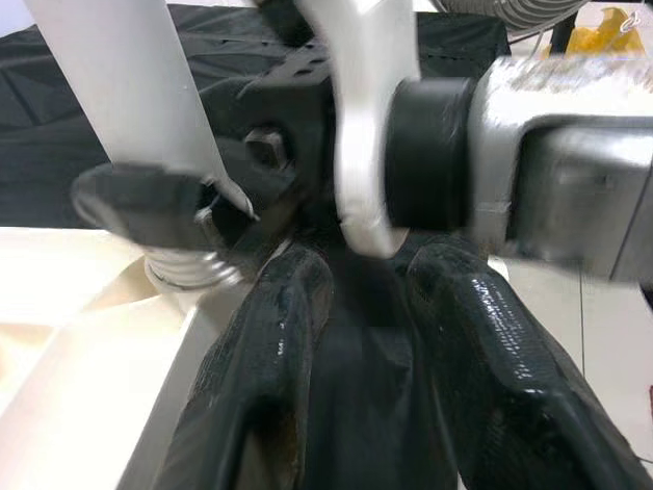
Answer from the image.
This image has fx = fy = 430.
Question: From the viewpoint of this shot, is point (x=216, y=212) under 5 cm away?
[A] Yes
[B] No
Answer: B

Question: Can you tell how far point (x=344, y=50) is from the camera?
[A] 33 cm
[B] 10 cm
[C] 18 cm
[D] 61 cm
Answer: B

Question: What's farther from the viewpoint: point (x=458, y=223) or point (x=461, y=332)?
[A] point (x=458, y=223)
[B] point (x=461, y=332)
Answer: A

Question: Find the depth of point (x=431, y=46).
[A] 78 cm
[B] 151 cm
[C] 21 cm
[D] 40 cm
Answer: D

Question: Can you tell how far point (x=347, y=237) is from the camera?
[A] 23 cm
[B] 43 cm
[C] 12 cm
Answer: C

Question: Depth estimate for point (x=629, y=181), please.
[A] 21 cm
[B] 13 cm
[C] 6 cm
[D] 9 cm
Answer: D

